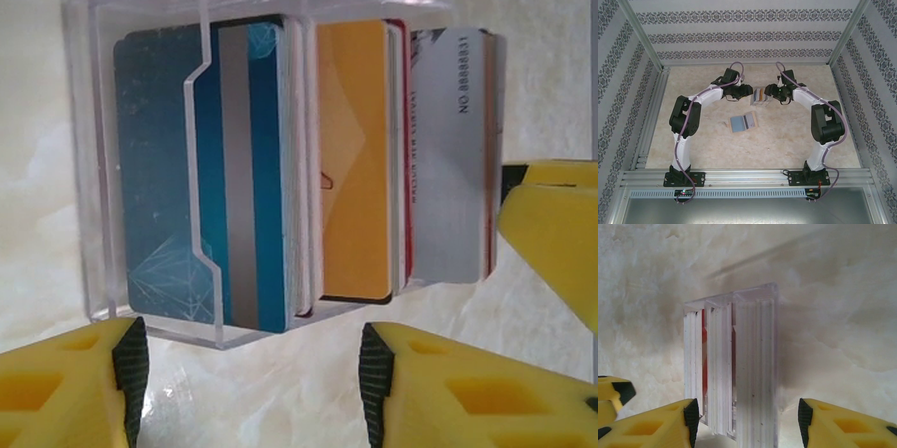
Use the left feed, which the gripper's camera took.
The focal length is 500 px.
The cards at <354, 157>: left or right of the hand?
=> Right
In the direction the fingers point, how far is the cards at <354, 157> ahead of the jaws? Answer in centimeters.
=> ~6.7 centimeters
